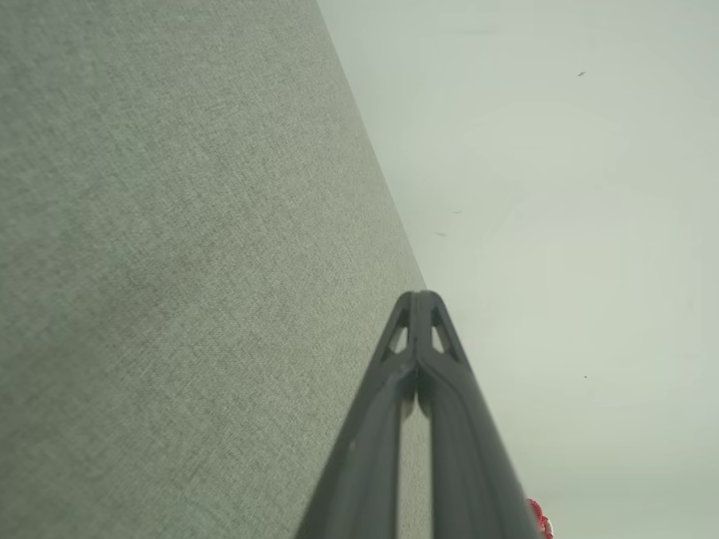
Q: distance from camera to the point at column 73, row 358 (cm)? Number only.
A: 11.1
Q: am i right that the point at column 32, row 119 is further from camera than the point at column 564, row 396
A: nope
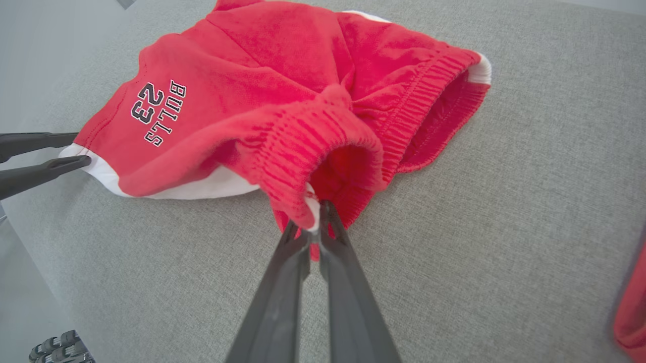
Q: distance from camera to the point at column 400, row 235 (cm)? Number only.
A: 13.7
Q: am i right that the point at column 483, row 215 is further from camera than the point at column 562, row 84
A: nope
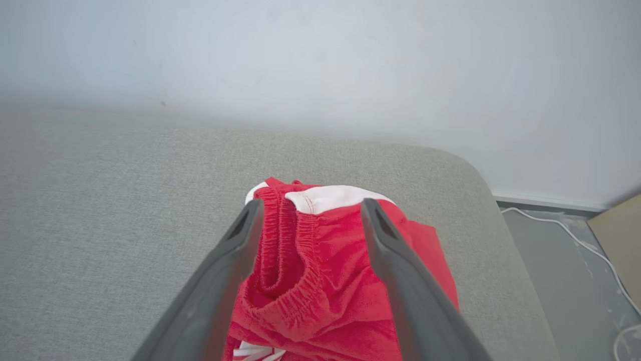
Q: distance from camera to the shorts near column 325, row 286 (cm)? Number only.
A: 16.4
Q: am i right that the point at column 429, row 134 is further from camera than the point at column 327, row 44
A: yep
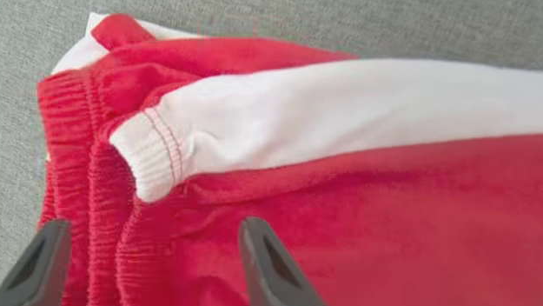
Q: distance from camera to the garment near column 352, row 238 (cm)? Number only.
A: 12.1
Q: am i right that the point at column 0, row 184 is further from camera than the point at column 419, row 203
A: yep
